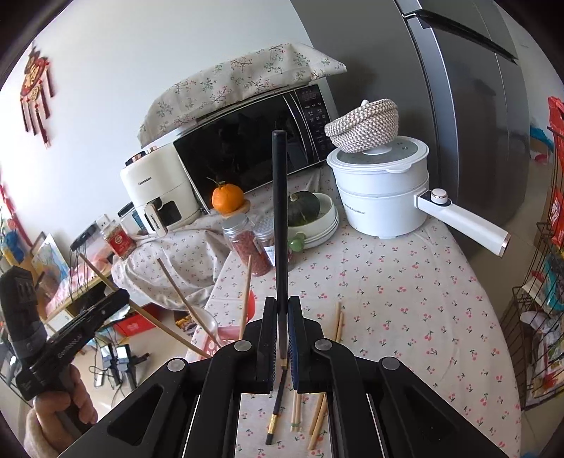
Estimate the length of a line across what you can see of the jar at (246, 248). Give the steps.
Physical span: about 15.2 cm
Endpoints: (231, 216), (260, 275)
Span in the image = sqrt((260 - 231)^2 + (275 - 216)^2) = 66 px
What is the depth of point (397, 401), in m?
0.045
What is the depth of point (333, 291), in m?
0.403
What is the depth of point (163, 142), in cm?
59.5
